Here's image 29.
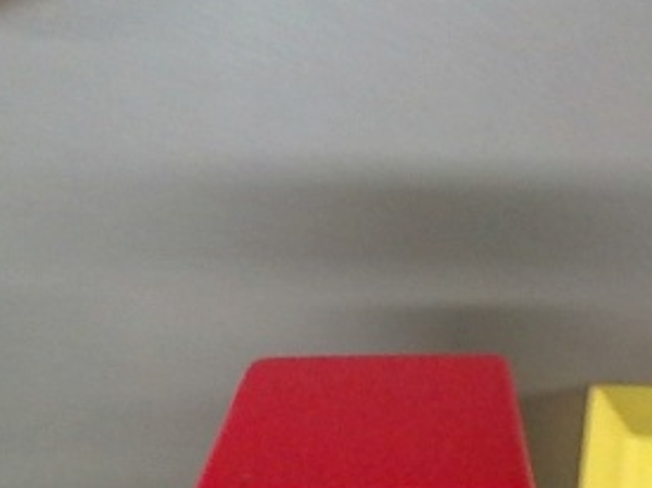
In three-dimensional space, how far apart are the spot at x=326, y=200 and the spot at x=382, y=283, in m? approx. 0.033 m
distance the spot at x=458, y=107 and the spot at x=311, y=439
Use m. approx. 0.167 m
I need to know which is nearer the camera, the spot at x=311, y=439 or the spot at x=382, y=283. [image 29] the spot at x=311, y=439
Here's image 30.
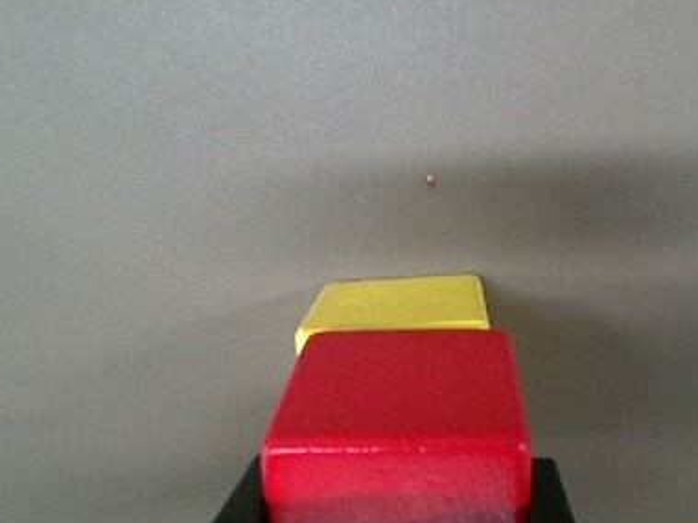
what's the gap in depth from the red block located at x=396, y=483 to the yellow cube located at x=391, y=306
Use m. approx. 0.069 m
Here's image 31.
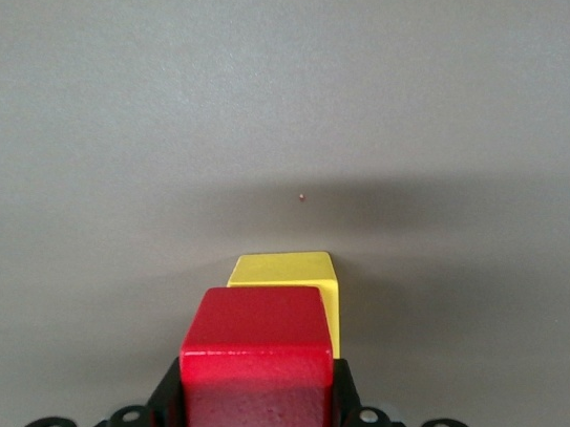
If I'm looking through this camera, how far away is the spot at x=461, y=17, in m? approx. 0.197 m
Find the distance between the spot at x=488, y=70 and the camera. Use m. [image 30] approx. 0.205 m
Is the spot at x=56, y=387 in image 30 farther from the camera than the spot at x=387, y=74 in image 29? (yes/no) no
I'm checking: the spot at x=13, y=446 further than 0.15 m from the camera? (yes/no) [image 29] yes
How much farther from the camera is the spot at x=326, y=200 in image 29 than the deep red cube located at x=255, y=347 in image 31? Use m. 0.169 m
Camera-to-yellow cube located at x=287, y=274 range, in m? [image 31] approx. 0.191 m
